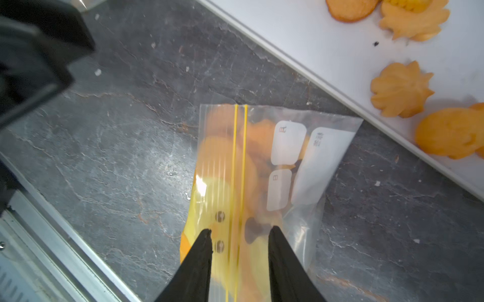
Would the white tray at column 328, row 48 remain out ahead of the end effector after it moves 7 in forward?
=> no
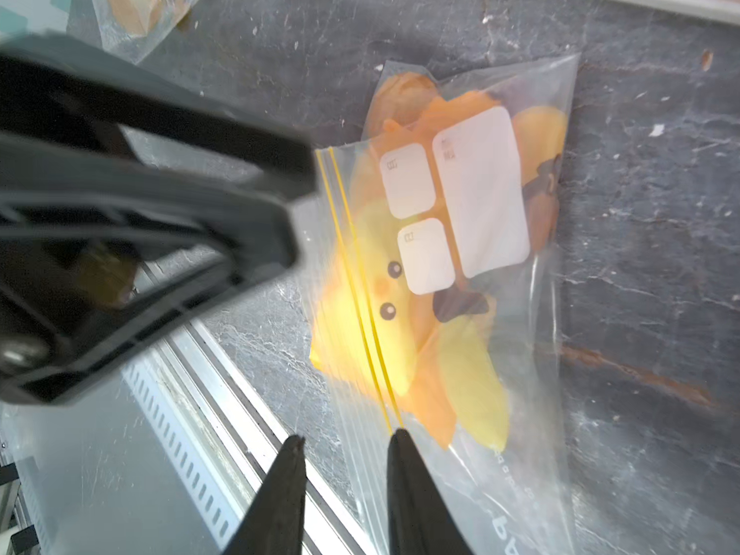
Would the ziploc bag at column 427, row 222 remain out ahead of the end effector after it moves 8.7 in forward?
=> no
